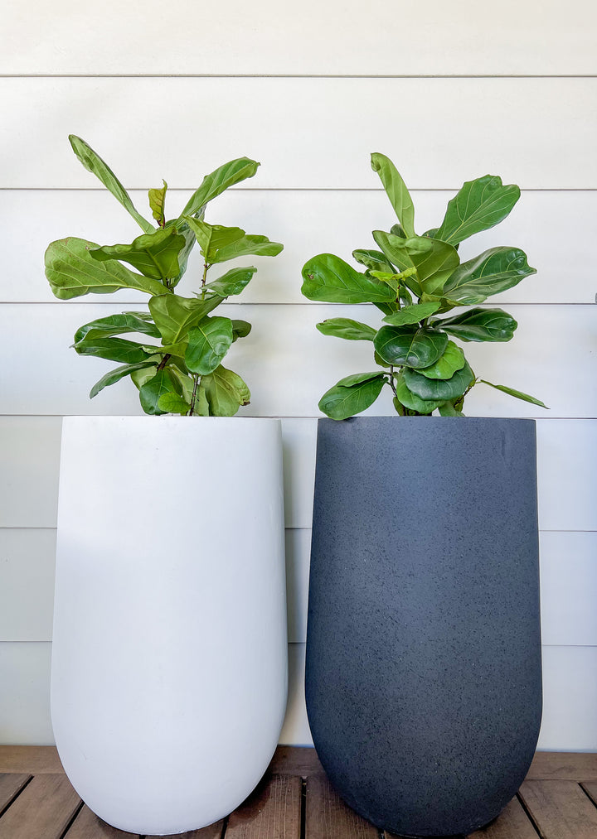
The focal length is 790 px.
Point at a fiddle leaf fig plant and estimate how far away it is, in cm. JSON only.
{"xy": [172, 316], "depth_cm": 137.4}
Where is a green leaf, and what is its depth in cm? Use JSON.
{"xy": [89, 272], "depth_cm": 139.0}
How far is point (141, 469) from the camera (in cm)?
131.3
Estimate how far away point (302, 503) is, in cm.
168.8
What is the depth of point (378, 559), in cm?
135.0
